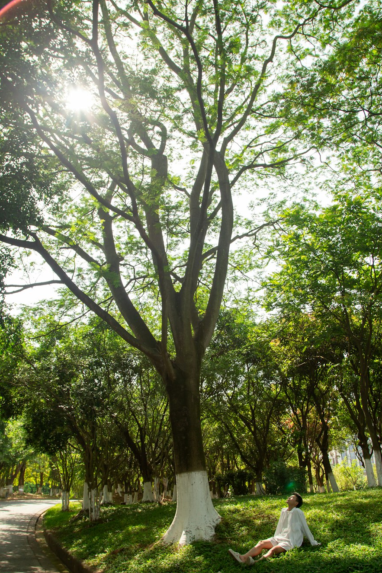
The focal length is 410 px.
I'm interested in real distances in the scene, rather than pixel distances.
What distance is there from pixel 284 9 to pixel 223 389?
1365cm

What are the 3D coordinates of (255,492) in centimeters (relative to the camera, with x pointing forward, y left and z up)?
(2361, -372, -1196)

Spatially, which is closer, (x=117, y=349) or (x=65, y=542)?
(x=65, y=542)

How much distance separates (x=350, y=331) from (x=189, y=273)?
5927mm

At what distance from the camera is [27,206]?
7.11 metres

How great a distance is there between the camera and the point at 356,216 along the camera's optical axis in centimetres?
1089

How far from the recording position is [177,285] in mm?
13662

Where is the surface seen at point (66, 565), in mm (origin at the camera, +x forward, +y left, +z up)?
(9164, 2835, -6351)

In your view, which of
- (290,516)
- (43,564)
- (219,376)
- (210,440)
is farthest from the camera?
(210,440)

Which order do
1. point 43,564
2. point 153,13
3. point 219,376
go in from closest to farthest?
point 153,13
point 43,564
point 219,376

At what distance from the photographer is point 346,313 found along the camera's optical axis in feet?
38.7

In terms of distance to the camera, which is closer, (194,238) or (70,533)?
(194,238)

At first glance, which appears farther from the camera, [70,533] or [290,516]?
[70,533]

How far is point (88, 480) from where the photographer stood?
512 inches

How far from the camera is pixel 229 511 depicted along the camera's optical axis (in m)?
9.11

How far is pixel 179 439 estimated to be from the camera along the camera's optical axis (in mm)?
7639

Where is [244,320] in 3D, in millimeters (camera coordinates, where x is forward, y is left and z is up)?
(15197, -1992, -1256)

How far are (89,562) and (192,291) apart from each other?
18.4 feet

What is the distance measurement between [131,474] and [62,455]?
30.7ft

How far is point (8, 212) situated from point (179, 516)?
607cm

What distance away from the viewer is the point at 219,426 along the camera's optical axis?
70.9ft

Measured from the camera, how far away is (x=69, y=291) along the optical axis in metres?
11.0

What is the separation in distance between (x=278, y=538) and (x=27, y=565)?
6.01 metres
